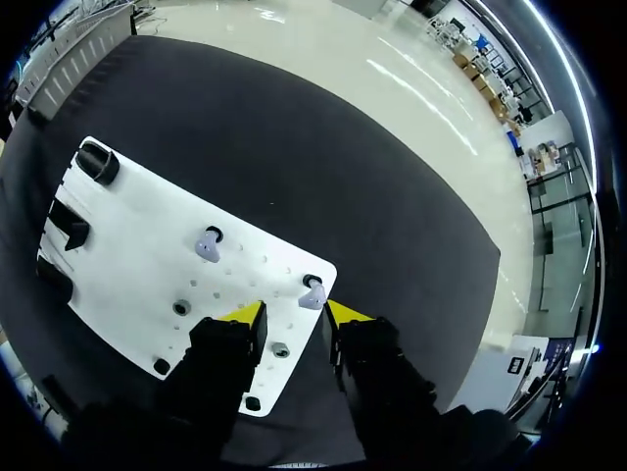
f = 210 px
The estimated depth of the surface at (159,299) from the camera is 12.4cm.
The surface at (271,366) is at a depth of 13.9cm.
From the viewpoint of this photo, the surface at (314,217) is 17.2cm away.
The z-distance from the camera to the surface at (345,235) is 17.7cm.
